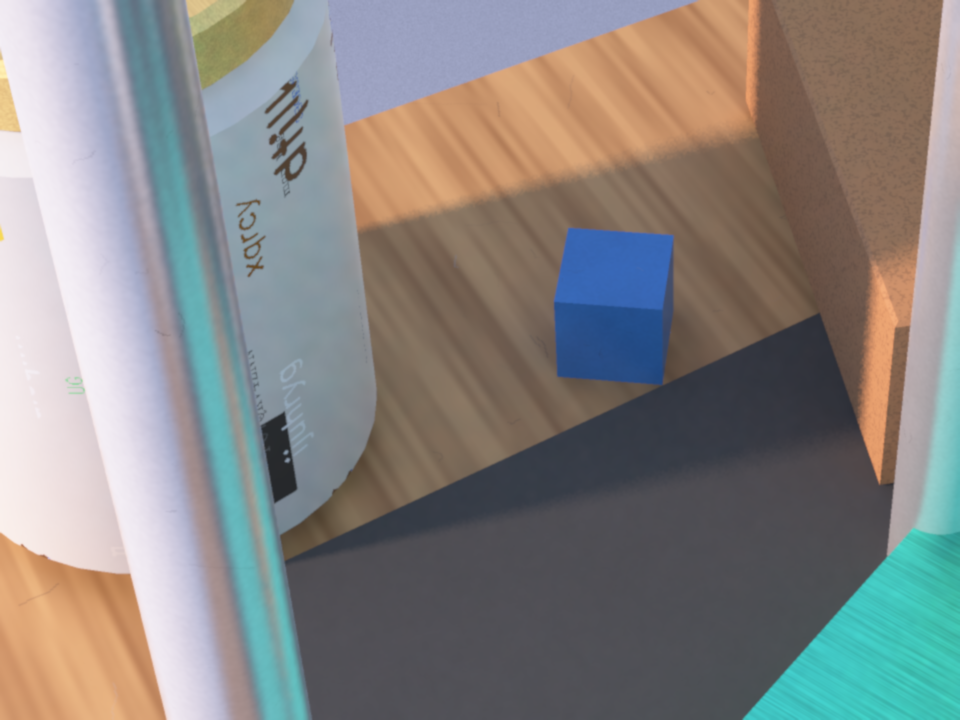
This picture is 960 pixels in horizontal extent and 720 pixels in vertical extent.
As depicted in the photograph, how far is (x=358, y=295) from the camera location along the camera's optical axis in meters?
0.472

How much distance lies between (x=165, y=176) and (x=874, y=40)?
31.4 cm

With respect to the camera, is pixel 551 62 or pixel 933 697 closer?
pixel 933 697

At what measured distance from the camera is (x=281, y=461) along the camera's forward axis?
1.525ft

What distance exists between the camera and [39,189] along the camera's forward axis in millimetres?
222

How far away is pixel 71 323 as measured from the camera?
23.5cm

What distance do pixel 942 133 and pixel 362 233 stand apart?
0.606 ft

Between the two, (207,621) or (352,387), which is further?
(352,387)

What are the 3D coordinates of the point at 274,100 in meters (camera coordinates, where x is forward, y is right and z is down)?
(0.412, -0.034, -0.043)

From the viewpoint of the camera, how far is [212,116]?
405 millimetres

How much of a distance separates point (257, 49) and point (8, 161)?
45 millimetres

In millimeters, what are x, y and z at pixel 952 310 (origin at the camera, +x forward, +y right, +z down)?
(412, 79, -8)

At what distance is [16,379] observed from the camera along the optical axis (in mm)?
438

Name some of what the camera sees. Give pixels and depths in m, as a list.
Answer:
- cube (614, 306): 0.494 m

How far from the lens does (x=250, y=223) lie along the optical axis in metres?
0.422

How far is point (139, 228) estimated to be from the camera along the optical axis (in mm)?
221

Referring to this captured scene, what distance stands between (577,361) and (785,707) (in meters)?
0.104

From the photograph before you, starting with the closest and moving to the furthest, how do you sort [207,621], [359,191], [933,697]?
[207,621] → [933,697] → [359,191]
